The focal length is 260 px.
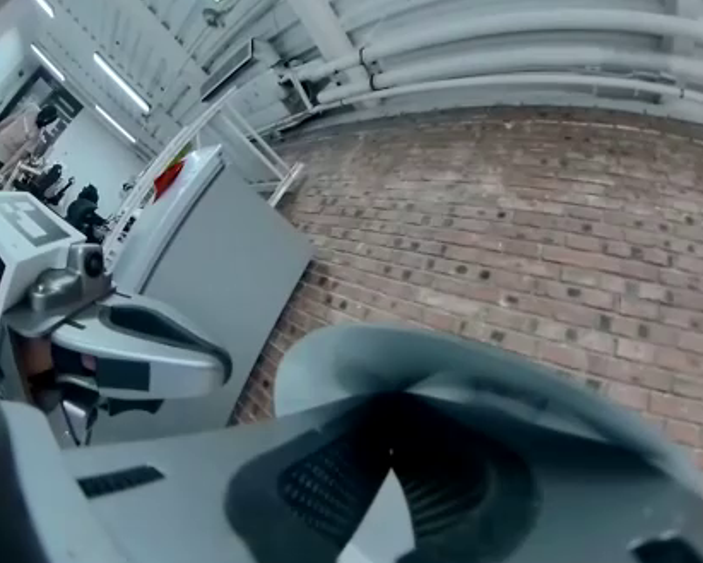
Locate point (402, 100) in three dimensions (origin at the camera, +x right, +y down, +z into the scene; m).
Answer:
(0.319, -1.248, 1.505)

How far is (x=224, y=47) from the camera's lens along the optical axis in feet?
6.164

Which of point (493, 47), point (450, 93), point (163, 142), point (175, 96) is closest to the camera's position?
point (493, 47)

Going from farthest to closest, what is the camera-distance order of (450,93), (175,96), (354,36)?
(175,96)
(354,36)
(450,93)

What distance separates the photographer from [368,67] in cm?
124.1

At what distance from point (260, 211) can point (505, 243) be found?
2.719 feet

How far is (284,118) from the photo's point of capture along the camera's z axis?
6.467ft

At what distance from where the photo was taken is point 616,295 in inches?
19.45

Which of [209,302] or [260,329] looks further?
[260,329]

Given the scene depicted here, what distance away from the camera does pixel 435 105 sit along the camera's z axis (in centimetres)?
130.0

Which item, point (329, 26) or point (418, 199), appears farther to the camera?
point (329, 26)

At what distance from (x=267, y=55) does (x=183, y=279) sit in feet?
6.527

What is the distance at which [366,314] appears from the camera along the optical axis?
91.0 cm

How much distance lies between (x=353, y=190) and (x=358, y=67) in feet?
2.719

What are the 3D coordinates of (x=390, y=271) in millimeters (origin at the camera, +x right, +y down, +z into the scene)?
(143, -37, 935)

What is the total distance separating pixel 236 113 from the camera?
1.199m

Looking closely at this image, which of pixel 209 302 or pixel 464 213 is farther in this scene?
pixel 464 213

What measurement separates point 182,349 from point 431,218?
0.940m

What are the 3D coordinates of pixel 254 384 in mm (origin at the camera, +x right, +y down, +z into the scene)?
(-413, 429, 1051)

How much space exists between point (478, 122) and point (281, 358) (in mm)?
1436

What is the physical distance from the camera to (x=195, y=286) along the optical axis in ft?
2.474

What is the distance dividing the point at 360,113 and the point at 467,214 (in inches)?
53.94

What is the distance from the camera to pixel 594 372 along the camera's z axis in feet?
1.534
